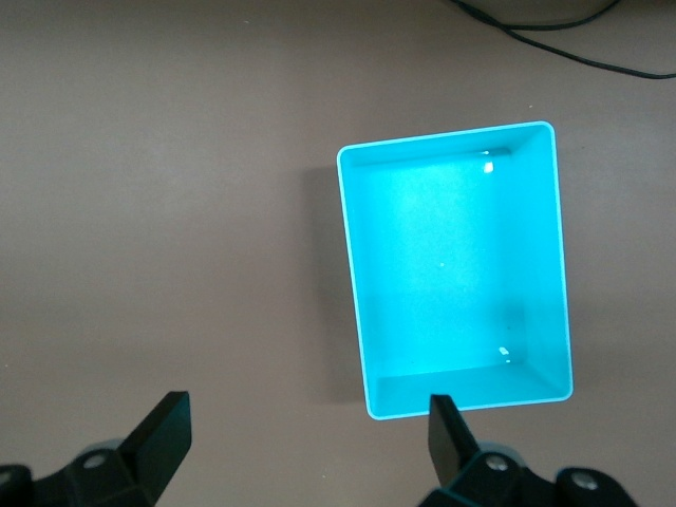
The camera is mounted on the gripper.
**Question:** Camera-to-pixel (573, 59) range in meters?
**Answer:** 0.528 metres.

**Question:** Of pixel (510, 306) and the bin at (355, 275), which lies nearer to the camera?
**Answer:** The bin at (355, 275).

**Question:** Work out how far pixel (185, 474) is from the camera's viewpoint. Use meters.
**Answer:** 0.607 metres.

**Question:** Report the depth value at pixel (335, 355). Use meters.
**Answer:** 0.580 metres.

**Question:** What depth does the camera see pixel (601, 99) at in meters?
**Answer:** 0.533 metres.

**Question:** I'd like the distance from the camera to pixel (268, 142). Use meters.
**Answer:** 0.555 metres.

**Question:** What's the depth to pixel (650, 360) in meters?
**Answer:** 0.563 metres.

